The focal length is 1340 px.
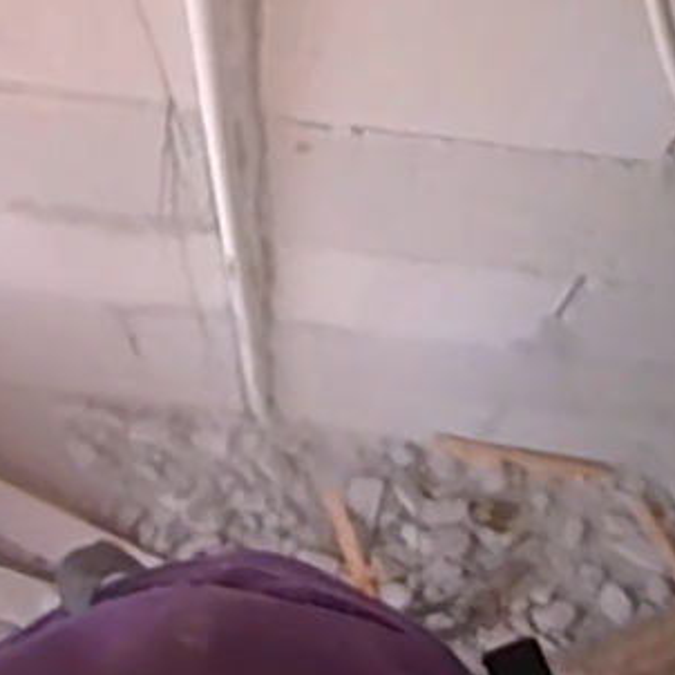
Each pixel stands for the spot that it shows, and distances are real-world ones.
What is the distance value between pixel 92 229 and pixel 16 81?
0.221 m

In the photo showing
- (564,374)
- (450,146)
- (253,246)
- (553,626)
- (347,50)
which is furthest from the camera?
(553,626)

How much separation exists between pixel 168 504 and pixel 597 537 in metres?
0.475

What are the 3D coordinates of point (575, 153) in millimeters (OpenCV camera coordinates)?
(136, -106, 773)

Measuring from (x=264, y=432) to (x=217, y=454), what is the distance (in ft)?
0.192

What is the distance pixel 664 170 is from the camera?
77.9 centimetres

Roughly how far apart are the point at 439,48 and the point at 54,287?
0.506m

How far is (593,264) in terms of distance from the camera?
0.939 m

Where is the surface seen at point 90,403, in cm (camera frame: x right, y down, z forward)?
(-27.3, 7.3, 146.5)

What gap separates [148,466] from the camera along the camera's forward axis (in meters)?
1.455

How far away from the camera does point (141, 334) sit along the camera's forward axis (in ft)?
3.979

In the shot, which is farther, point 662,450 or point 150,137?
point 662,450

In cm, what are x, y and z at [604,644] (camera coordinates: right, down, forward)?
(28.6, 33.0, 144.4)

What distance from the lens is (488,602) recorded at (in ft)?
4.750

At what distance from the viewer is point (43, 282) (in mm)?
1087

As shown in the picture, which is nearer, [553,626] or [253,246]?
[253,246]

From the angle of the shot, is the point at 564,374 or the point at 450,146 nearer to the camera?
the point at 450,146

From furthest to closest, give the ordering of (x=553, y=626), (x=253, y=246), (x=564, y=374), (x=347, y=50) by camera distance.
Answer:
(x=553, y=626)
(x=564, y=374)
(x=253, y=246)
(x=347, y=50)

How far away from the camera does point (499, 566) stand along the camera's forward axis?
146.8 cm

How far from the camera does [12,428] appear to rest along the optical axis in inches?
56.29

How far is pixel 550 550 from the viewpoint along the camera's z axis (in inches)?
58.35

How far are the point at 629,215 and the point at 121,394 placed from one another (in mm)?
705

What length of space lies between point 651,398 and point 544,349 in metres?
0.185
